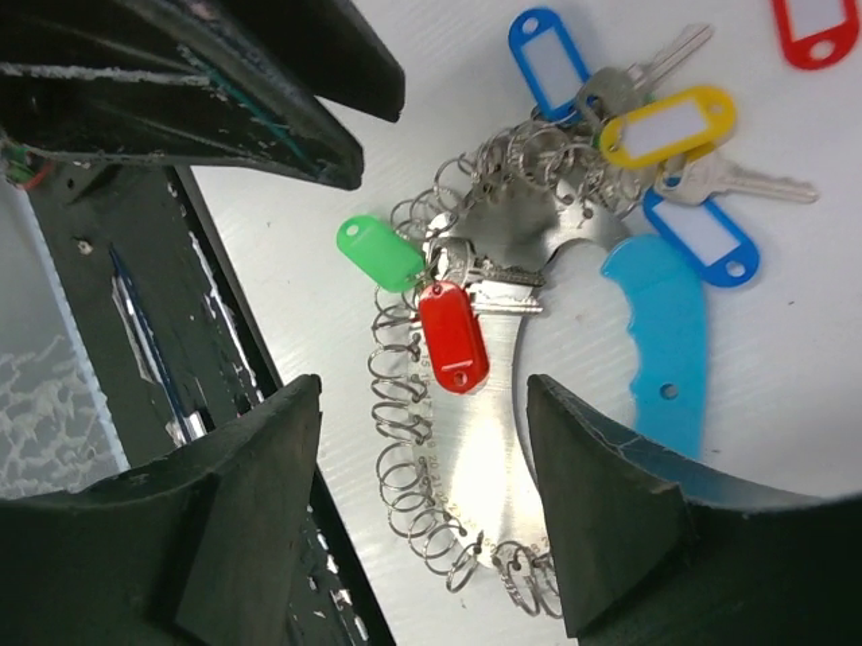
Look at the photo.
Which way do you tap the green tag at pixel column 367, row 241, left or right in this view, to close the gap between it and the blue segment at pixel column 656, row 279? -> right
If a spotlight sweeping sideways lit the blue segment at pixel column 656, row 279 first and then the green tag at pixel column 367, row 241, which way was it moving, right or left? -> left
